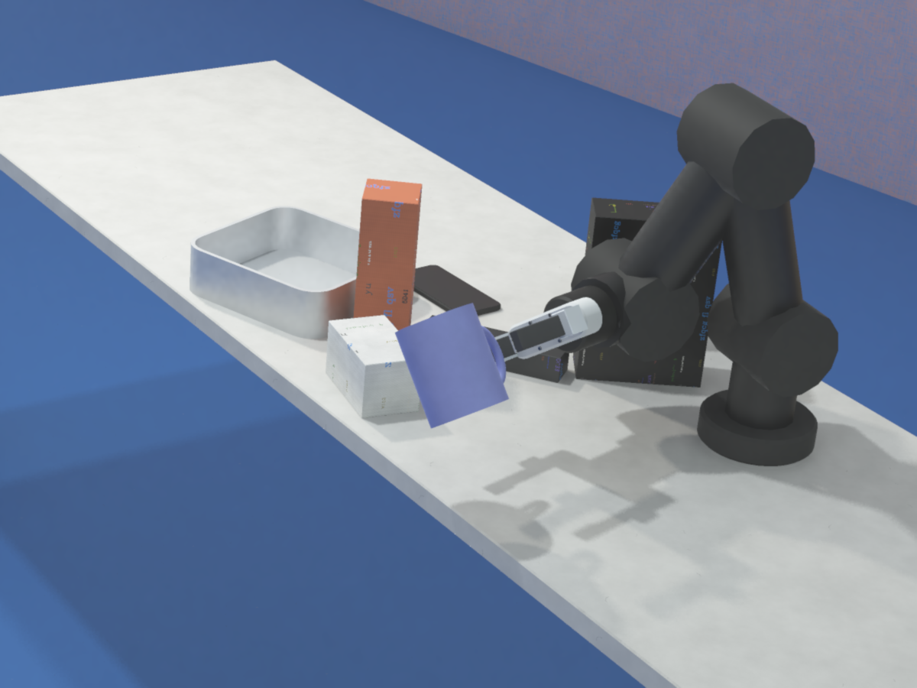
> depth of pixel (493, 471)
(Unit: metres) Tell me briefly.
Somewhere near 2.46 meters.
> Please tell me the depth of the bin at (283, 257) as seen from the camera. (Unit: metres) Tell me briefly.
Estimated at 2.95 meters.
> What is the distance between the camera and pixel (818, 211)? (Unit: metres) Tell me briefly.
Somewhere near 5.49 meters.
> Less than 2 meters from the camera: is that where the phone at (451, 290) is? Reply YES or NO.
NO
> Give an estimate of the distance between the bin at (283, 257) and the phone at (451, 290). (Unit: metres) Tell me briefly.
Straight line: 0.25 meters.
